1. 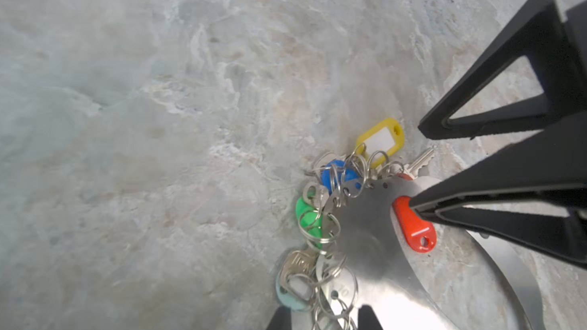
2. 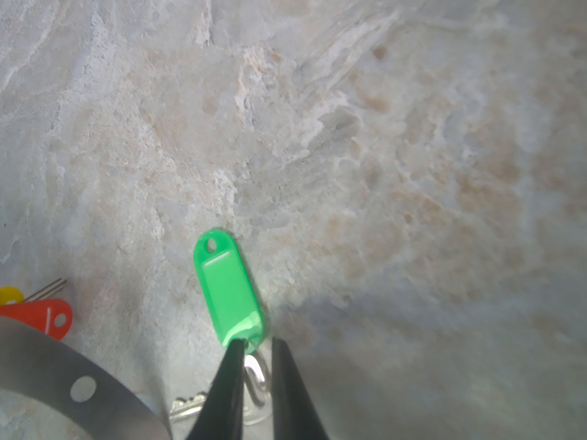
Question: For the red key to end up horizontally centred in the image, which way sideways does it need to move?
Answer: right

